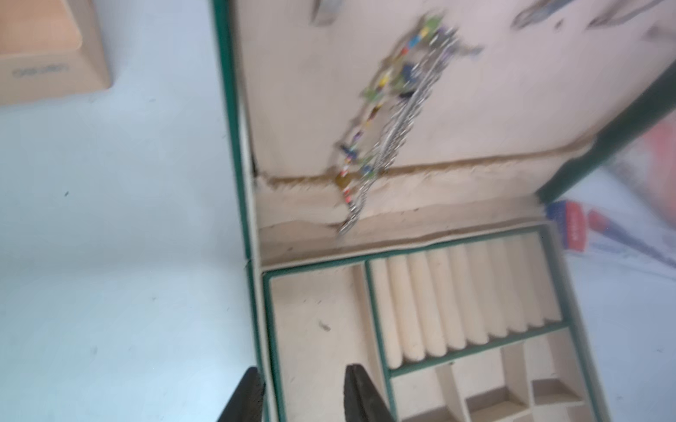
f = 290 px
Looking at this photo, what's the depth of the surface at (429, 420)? 193 mm
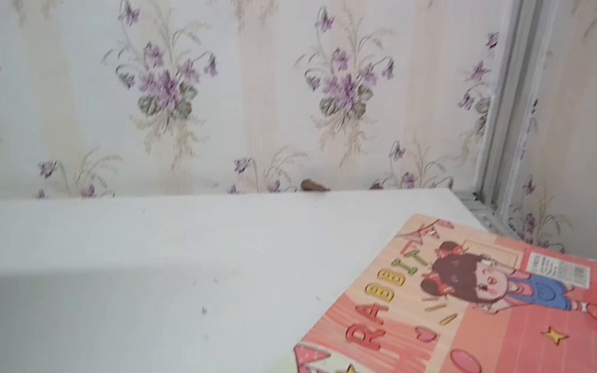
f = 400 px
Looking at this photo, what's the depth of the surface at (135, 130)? 525 mm
